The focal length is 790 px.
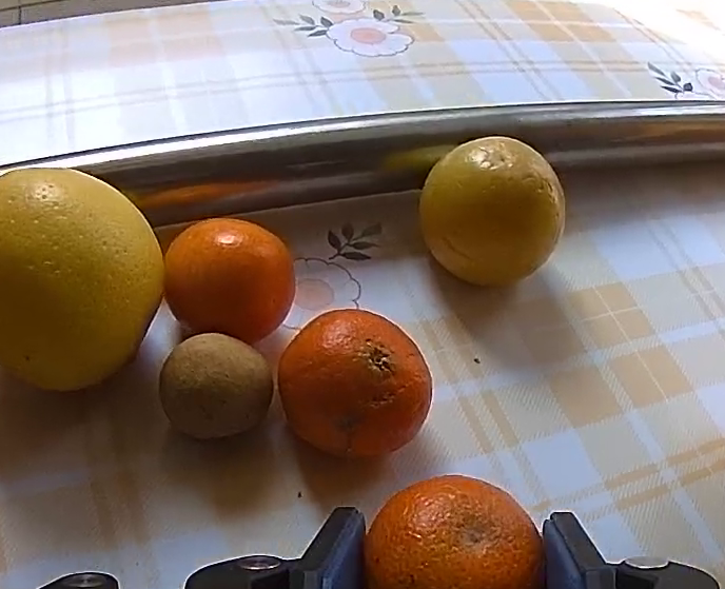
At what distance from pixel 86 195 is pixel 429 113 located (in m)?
0.120

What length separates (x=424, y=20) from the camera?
359 mm

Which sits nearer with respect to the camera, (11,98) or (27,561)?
(27,561)

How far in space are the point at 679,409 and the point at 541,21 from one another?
236 millimetres

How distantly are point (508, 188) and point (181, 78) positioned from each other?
147mm

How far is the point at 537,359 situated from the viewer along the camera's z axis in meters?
0.225

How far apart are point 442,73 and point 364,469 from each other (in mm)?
192

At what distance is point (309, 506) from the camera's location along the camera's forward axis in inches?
7.28

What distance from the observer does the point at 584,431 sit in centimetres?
21.0

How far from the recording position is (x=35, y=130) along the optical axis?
0.265 meters

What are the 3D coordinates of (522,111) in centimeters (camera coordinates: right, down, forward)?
(5.4, -6.4, 26.3)

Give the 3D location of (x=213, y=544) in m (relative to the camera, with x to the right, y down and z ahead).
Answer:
(-0.035, 0.057, 0.174)

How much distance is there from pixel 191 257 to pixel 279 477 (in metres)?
0.059

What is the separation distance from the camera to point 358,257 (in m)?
0.243

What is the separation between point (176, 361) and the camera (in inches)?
7.26

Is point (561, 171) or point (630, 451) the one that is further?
point (561, 171)

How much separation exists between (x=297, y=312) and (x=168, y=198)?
5.1cm

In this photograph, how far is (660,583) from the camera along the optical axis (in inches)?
3.55

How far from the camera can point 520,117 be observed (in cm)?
26.1

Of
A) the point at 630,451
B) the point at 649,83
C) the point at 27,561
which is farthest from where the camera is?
the point at 649,83

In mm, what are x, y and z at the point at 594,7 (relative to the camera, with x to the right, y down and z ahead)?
(126, -162, 407)

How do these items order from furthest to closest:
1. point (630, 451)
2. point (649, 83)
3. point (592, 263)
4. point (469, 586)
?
1. point (649, 83)
2. point (592, 263)
3. point (630, 451)
4. point (469, 586)

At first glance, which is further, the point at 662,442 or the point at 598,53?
the point at 598,53
